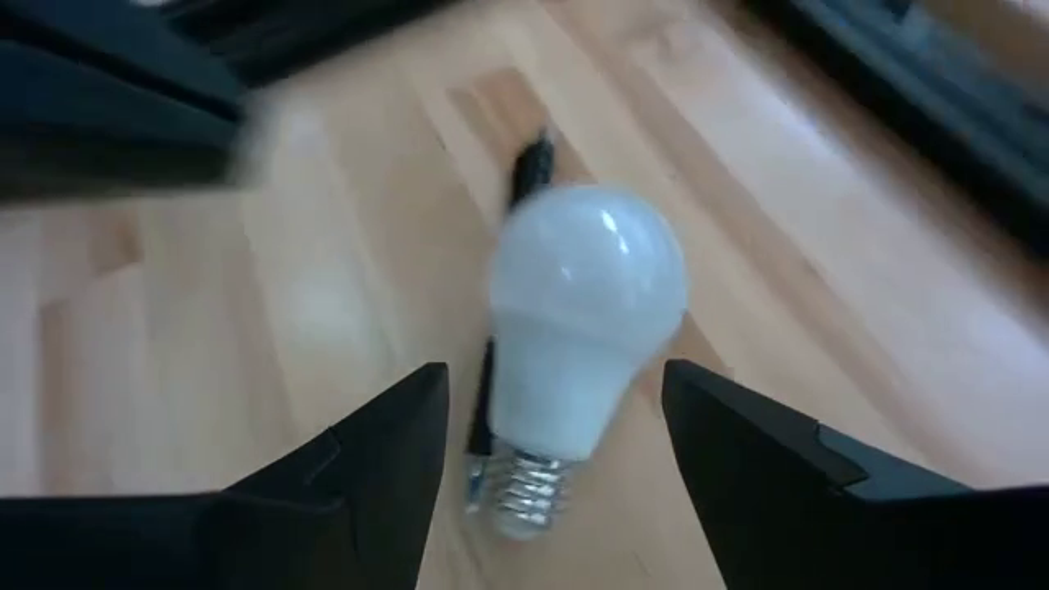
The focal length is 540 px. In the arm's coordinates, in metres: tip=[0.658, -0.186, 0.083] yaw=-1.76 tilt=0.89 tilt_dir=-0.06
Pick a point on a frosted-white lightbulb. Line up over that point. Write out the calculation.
Frosted-white lightbulb: at (577, 320)
Spot straight below the gripper: (584, 433)
Gap right in the image ≈ 0.001 m
Gap up in the image ≈ 0.026 m
Image right, in the arm's axes = (cos(yaw), sin(yaw)) = (cos(-1.76), sin(-1.76)) = (-0.188, -0.982)
Image up, in the arm's axes = (-sin(yaw), cos(yaw)) = (0.982, -0.188)
Move = gap right · image right + gap up · image up = 0.001 · (-0.188, -0.982) + 0.026 · (0.982, -0.188) = (0.025, -0.006) m
Goal = tip + move = (0.658, -0.186) + (0.025, -0.006) = (0.683, -0.192) m
Length of the move = √(0.025² + (-0.006)²) = 0.026 m
Already lined up (within 0.02 m)? 0.026 ≥ 0.02, so no
